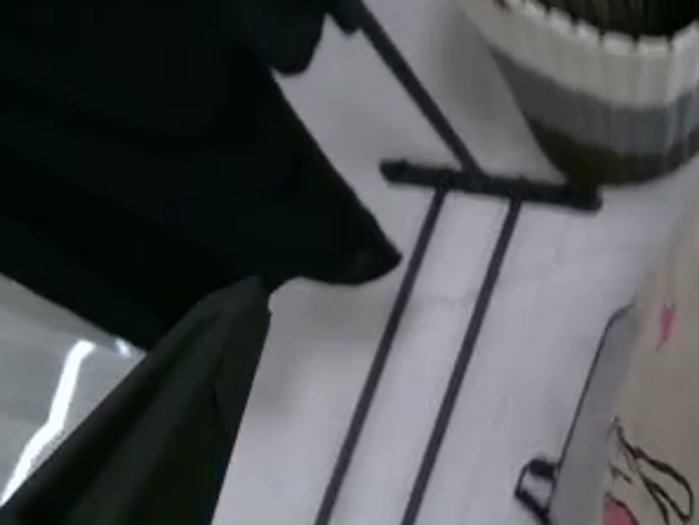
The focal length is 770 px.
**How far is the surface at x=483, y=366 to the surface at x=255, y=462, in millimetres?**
427 millimetres

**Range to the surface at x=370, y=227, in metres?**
0.888 metres

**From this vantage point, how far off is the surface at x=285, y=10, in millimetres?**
615 millimetres

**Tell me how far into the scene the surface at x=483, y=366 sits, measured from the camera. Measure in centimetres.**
117.4 centimetres

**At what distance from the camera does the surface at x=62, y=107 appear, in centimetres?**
62.8 centimetres

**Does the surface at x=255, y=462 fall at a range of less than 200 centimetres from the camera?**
yes

